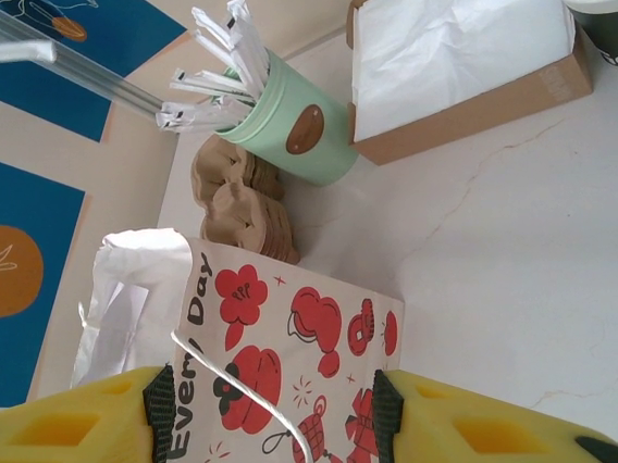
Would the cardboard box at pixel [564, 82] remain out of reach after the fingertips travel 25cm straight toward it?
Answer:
yes
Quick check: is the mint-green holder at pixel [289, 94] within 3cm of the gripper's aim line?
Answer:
yes
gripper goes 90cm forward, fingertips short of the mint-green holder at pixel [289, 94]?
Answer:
no
